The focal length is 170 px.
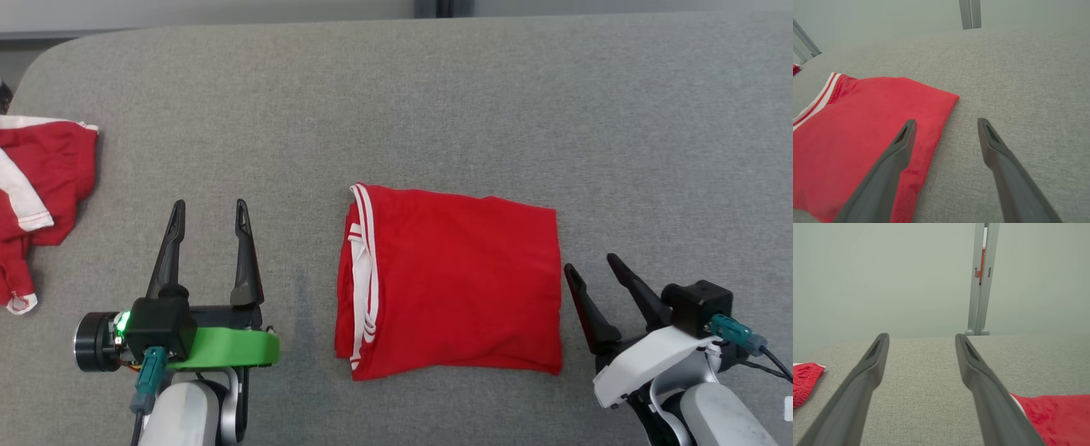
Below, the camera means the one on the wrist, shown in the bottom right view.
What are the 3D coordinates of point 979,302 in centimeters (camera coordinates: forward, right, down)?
(70.3, 15.2, -13.1)

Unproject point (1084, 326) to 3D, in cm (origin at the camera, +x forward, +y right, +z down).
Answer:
(79.8, 63.1, -3.8)

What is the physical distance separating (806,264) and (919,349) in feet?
1.954

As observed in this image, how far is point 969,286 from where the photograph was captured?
0.665 m

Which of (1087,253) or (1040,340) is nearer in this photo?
(1040,340)

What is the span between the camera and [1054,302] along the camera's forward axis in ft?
2.390

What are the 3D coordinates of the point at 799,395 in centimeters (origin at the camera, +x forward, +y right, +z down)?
(22.1, -21.9, 9.5)

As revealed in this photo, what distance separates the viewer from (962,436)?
0.205 meters

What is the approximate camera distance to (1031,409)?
0.219 meters

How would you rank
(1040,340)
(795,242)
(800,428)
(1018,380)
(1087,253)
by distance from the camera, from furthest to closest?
1. (1087,253)
2. (795,242)
3. (1040,340)
4. (1018,380)
5. (800,428)

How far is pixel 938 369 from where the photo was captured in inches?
12.12

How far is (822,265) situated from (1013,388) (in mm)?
731

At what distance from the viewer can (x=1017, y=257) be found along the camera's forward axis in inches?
24.90

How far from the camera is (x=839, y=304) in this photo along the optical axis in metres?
0.640

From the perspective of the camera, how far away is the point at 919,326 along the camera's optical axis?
724 mm

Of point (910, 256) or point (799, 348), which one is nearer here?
point (910, 256)

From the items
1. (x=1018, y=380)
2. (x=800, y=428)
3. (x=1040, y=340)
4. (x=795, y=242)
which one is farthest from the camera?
(x=795, y=242)

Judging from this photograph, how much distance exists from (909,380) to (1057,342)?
36.0 cm

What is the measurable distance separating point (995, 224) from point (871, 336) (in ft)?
2.150

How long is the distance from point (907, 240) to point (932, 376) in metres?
0.503

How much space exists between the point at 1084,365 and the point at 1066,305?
51.1 cm

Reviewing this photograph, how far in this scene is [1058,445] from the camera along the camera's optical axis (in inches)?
7.13

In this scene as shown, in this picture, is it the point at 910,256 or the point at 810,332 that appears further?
the point at 810,332
